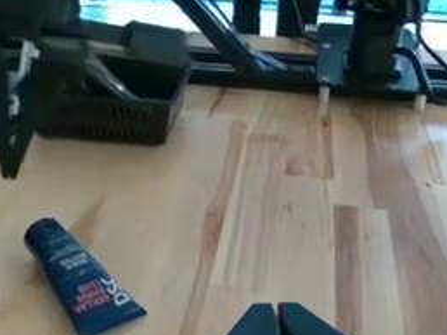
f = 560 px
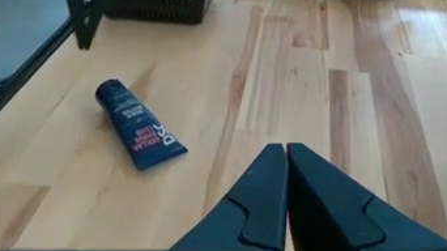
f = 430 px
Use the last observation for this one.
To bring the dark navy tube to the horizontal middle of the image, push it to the right.
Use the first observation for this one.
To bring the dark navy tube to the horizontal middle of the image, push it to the right.
